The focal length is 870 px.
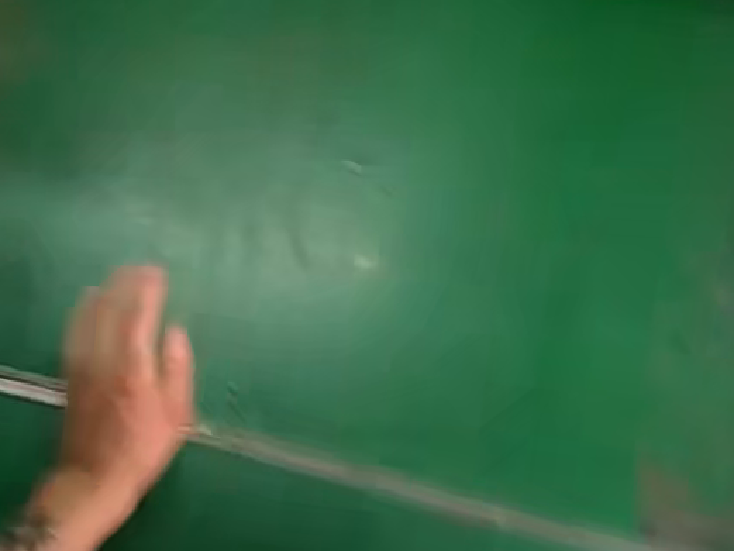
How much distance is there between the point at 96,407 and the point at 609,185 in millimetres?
431

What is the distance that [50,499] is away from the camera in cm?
47.3

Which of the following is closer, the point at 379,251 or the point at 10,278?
the point at 10,278

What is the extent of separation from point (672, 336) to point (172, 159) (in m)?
0.41

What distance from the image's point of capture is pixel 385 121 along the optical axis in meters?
0.71

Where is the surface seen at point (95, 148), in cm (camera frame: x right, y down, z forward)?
(-21.2, -9.9, 66.2)

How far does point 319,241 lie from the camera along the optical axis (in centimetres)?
69.5

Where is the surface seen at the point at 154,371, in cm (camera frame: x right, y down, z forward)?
(-13.2, 5.9, 52.4)

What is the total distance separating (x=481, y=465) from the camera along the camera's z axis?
705mm

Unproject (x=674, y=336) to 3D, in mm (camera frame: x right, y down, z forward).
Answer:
(234, 51, 737)

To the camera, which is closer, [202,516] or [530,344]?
[202,516]

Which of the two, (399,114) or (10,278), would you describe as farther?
(399,114)

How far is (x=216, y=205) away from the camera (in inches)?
26.64

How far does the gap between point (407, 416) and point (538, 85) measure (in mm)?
271

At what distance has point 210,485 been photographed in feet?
2.06

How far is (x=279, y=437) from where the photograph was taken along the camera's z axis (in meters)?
0.67

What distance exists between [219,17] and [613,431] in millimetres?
451

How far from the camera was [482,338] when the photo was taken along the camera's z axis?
0.71 metres

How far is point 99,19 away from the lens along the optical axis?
0.68 m

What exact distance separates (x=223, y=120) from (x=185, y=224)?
0.296 feet

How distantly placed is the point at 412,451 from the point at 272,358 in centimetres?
13.5
